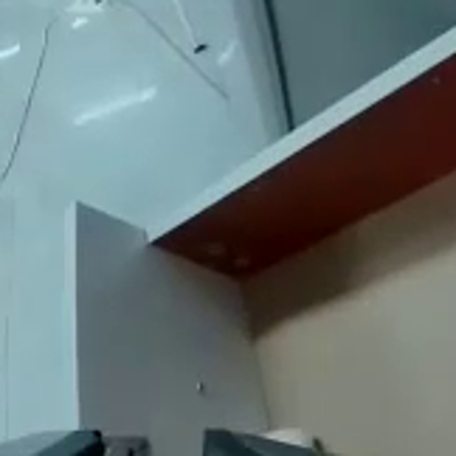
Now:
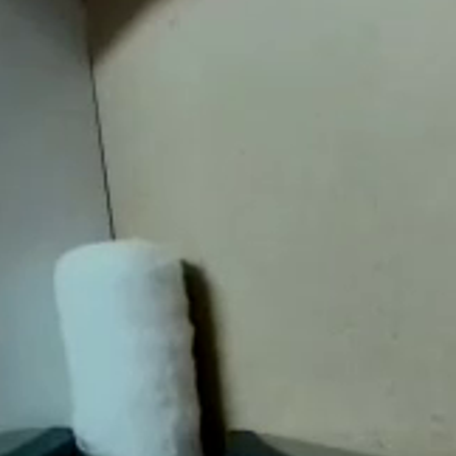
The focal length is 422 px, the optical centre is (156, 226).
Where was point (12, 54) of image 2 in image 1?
[228, 341]
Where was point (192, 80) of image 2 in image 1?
[311, 358]
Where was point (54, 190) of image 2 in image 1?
[250, 405]
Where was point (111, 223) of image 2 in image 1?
[269, 419]
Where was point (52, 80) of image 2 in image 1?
[242, 351]
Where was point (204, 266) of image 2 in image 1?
[320, 437]
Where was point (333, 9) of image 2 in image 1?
[369, 337]
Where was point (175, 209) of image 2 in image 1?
[305, 413]
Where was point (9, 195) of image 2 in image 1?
[237, 408]
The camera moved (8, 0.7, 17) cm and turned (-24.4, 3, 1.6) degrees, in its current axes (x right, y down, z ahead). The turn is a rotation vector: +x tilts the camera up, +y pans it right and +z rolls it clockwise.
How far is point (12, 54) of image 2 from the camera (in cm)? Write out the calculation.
Same point in image 1: (228, 341)
Lens distortion: too large to triangulate
Depth ≈ 12.3 cm
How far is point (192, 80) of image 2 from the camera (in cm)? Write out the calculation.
Same point in image 1: (311, 358)
Lens distortion: too large to triangulate
Depth ≈ 11.5 cm
